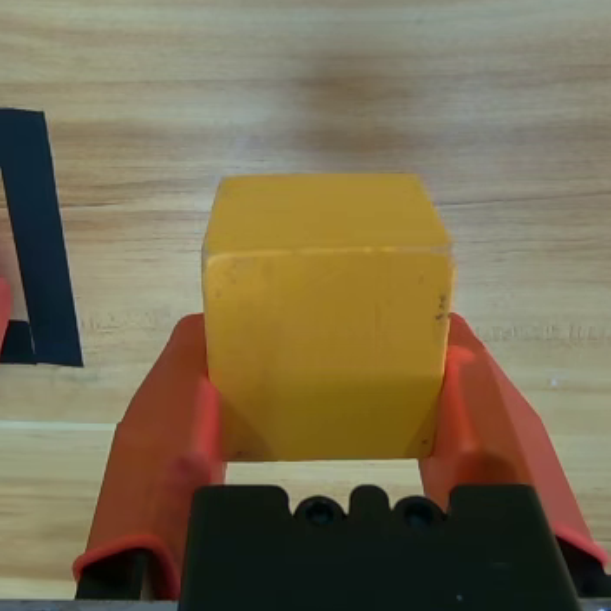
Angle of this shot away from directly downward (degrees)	25 degrees
